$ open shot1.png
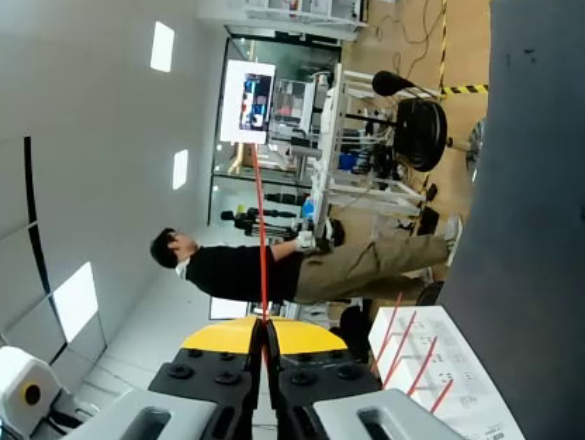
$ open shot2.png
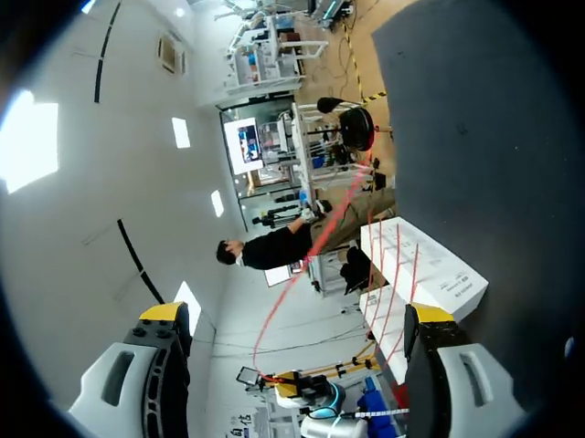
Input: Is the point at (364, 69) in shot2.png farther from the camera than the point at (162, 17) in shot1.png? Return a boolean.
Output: false
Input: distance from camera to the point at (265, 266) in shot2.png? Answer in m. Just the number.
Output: 1.44
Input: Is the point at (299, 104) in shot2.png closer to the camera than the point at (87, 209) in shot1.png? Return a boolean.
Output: false
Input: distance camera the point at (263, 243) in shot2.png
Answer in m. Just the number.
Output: 1.42
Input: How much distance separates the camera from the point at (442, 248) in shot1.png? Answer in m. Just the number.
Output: 1.45
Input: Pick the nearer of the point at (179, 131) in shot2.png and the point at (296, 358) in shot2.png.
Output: point at (296, 358) in shot2.png
